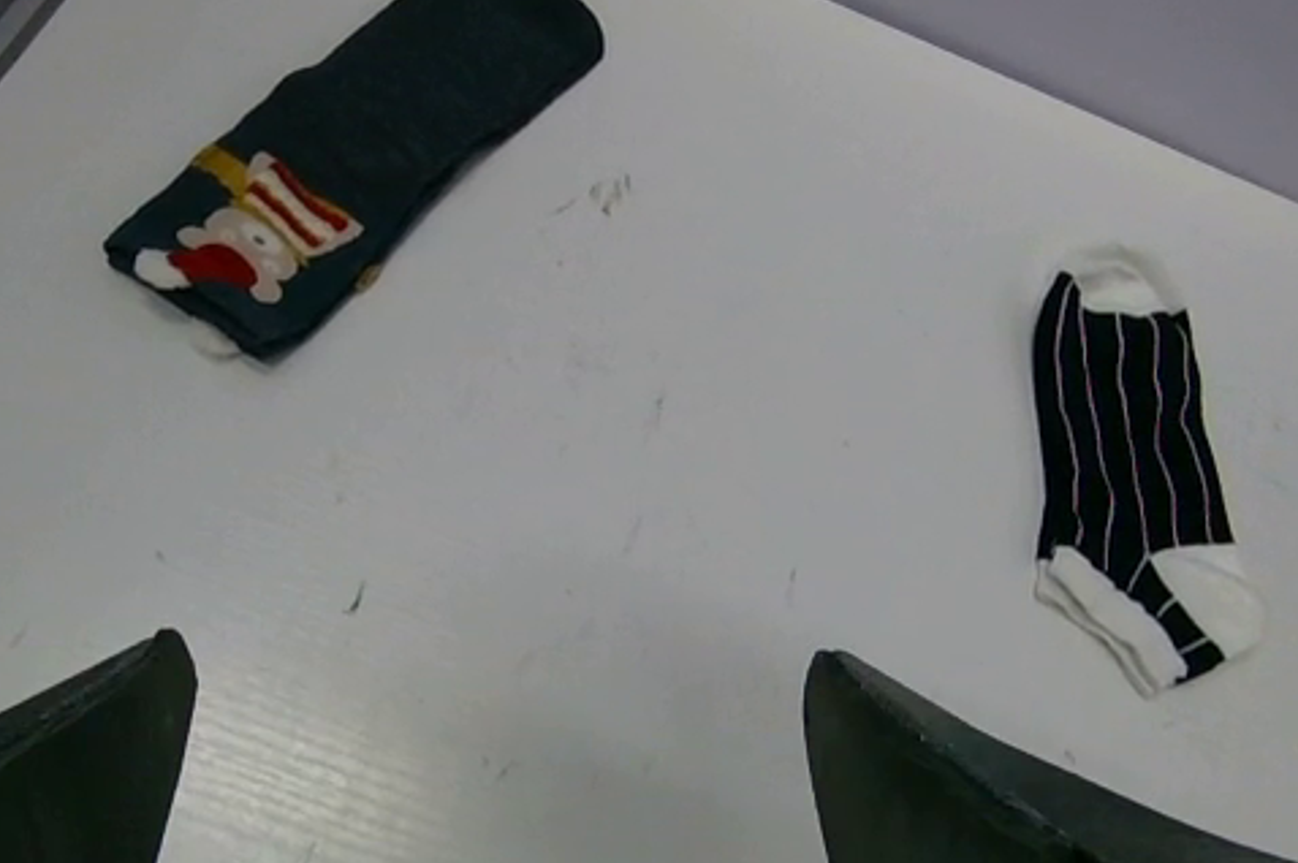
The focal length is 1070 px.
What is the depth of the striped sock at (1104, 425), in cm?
46.6
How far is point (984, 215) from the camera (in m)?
0.500
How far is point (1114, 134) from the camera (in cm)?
53.6
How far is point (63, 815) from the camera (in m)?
0.110
